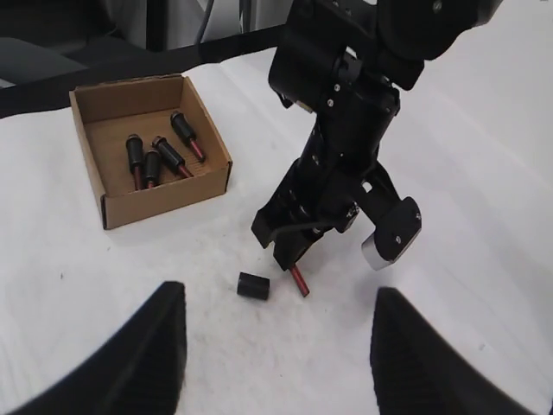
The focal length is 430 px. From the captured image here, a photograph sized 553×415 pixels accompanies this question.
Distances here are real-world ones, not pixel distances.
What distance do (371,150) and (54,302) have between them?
0.270m

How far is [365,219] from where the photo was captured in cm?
48.9

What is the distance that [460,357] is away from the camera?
89 mm

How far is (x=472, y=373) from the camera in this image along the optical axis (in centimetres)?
8.3

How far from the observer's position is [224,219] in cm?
43.6

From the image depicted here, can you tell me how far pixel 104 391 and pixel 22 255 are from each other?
1.130ft

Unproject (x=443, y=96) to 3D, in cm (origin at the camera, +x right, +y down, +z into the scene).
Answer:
(25.6, -14.3, 66.1)

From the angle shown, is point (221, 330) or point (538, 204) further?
point (538, 204)

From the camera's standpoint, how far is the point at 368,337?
1.239 ft

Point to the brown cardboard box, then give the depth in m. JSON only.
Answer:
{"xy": [165, 199], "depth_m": 0.407}

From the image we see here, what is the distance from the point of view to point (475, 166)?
0.596 m

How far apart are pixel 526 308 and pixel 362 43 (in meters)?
0.345

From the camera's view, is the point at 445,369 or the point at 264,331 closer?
the point at 445,369

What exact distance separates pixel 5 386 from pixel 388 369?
0.313 meters

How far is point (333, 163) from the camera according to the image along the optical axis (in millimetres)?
292

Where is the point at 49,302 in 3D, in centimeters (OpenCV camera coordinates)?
(-17.9, 8.9, 33.9)

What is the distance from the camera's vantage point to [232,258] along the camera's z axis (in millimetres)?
407

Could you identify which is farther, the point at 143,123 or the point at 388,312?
the point at 143,123
